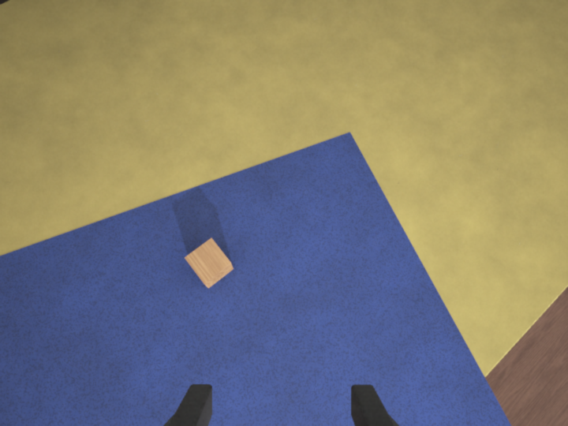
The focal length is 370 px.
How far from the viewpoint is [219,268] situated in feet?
1.218

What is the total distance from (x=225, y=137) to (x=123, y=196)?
0.140 meters

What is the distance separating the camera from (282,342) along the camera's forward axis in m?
0.382

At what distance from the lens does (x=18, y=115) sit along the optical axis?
457mm

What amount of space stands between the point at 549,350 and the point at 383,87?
1317 mm

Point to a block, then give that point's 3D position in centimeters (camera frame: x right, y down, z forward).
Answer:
[209, 263], at (-7.6, 5.1, 37.2)

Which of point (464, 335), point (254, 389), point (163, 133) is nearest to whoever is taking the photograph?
point (254, 389)

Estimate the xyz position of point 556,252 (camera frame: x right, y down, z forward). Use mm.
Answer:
(320, 46, 432)

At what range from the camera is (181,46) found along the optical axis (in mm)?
506

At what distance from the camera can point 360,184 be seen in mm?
448

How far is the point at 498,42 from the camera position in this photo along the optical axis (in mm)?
538

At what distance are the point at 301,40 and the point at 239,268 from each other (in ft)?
1.097

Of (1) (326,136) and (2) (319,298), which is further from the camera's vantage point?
(1) (326,136)

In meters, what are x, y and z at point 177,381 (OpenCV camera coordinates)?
(-0.105, 0.167, 0.365)

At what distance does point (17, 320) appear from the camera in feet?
1.235

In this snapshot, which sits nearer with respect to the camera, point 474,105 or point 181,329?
point 181,329

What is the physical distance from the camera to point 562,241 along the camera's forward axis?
0.437 metres

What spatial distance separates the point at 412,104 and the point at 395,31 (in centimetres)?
12.7
